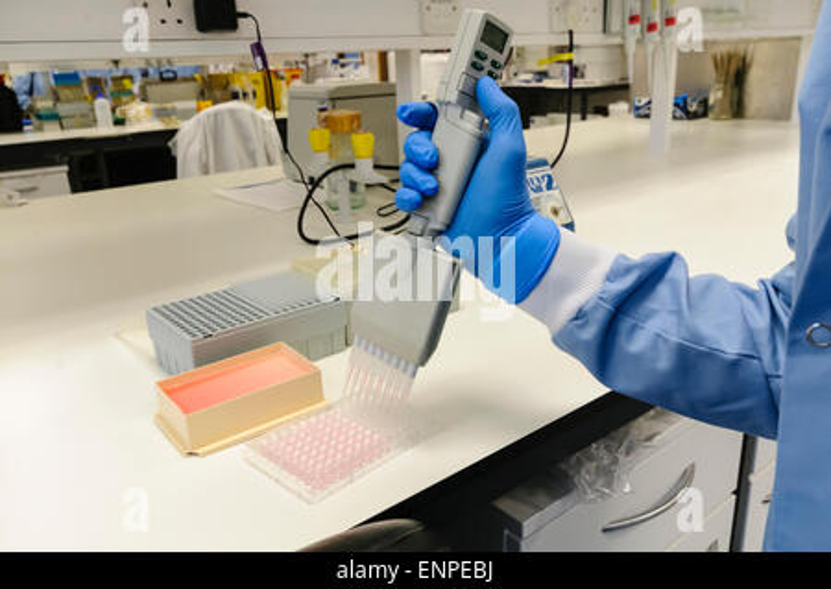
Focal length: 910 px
Input: Under 80 cm from the camera, the blue lab coat sleeve?
Output: Yes.
Input: If I'm looking through this camera, how far away is the blue nitrile glove?
Output: 68.3 cm.
Input: How far does the spot at (200,434) lie from the point of view of this shot?
Output: 62.6 cm.
Input: Can you measure the blue nitrile glove at (484,194) to the clear plastic bag at (615,456)?
Output: 26.4 cm.
